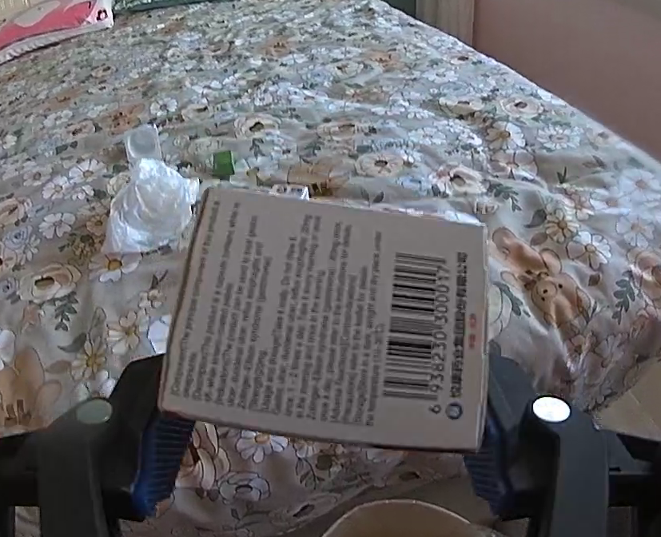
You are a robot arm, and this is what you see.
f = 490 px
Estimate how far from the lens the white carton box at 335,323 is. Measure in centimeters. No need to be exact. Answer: 8cm
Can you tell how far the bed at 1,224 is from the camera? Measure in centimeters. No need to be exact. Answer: 69cm
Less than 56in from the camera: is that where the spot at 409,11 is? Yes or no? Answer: no
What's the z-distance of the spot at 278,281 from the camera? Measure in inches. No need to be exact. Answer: 3in
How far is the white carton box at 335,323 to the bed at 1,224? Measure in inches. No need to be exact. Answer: 32in
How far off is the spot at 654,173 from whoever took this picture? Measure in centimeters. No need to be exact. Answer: 67cm
